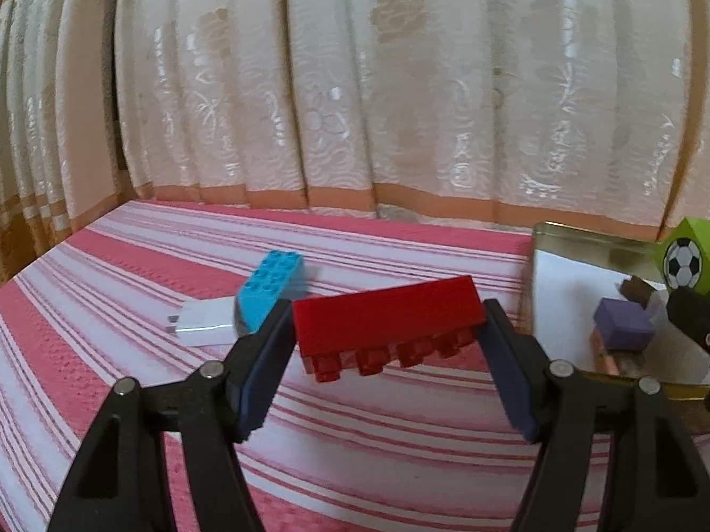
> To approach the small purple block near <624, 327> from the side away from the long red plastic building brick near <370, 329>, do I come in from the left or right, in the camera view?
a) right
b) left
a)
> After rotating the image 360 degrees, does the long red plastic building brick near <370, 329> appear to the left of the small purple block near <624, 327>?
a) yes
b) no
a)
